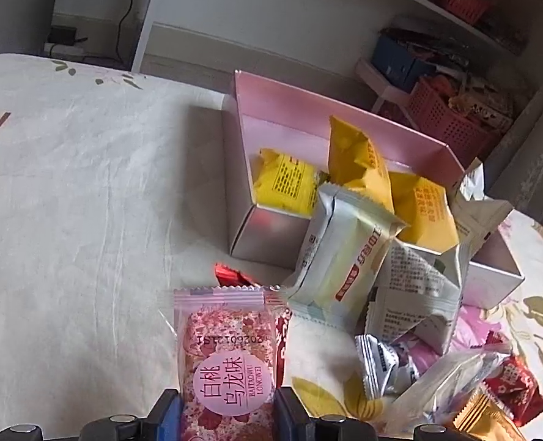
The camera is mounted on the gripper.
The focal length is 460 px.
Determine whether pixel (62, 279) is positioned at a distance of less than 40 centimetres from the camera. yep
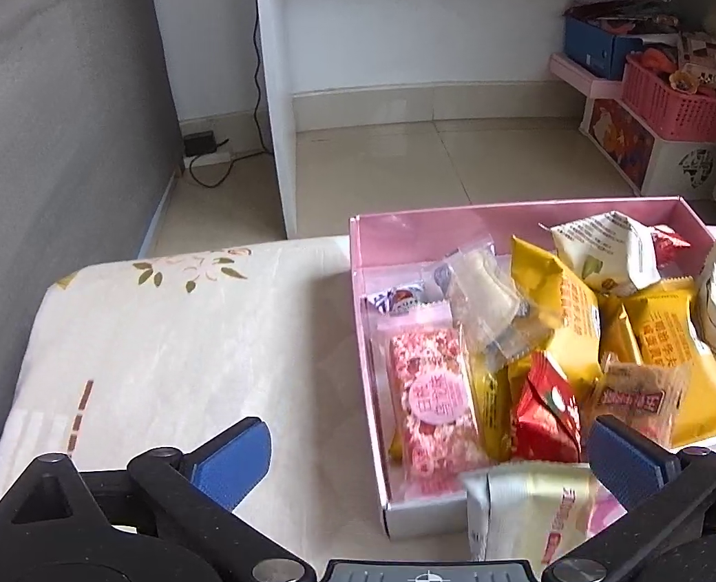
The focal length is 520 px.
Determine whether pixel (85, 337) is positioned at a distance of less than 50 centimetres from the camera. yep
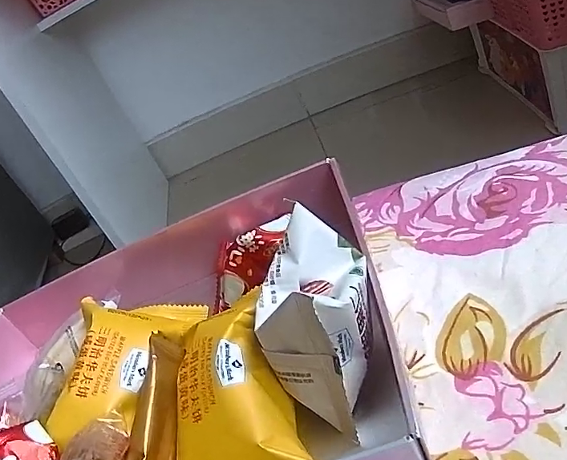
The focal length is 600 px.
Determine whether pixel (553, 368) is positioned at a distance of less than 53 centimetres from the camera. yep
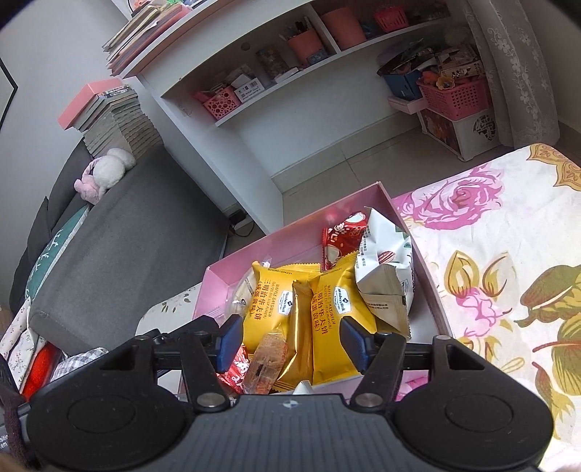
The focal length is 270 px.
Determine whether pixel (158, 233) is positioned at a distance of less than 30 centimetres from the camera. nope
